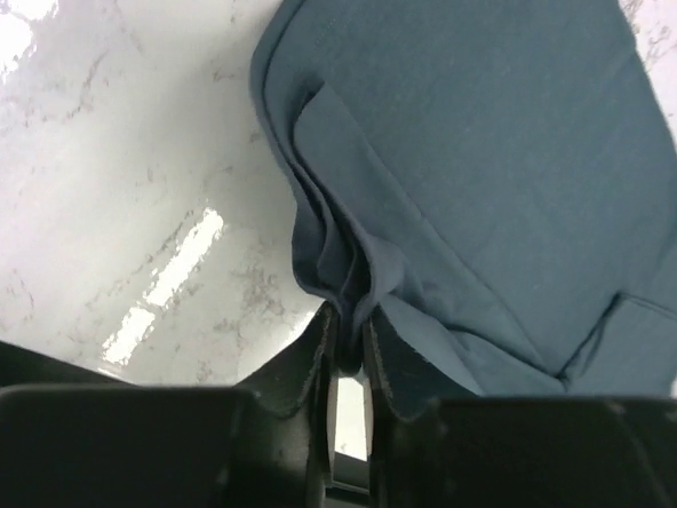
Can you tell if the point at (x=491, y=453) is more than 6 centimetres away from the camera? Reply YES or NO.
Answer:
NO.
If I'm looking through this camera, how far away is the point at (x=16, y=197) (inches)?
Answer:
The point at (x=16, y=197) sits about 7.2 inches away.
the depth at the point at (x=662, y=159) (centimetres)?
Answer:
Close to 37.1 centimetres.
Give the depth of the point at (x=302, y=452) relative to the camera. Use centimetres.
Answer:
I'd estimate 6.8 centimetres.
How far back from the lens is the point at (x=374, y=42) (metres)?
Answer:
0.223 metres, roughly.
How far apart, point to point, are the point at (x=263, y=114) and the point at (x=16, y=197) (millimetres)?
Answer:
Looks like 107 millimetres.
